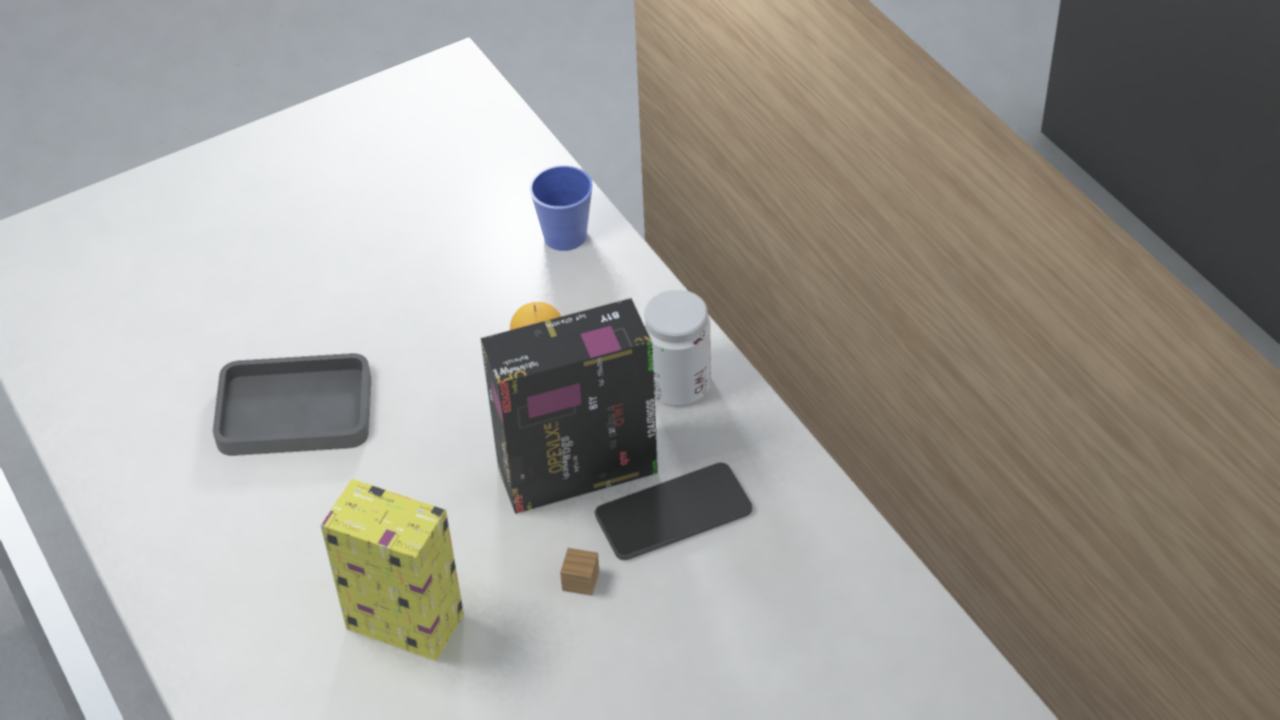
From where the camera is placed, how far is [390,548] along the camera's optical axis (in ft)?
6.001

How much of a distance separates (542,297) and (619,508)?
1.060ft

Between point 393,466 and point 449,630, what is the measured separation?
230 mm

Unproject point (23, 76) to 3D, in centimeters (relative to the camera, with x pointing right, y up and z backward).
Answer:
(-113.6, 52.2, -370.5)

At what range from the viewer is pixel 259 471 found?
83.23 inches

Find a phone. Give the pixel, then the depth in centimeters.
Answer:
[673,511], 204.9 centimeters

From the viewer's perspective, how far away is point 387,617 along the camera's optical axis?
1.923m

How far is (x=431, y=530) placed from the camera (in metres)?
1.841

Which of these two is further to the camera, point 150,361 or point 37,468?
point 37,468

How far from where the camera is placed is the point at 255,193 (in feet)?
7.885

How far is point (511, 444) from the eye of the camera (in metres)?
1.983

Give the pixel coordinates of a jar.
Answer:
(679, 346)

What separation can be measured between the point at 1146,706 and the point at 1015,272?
0.528 m

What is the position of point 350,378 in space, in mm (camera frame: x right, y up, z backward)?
(-316, -20, -2194)

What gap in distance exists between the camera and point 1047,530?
2290mm

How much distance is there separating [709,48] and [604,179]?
0.916m

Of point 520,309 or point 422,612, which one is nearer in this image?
point 422,612

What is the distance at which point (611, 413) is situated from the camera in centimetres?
199.9

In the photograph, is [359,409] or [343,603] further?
[359,409]
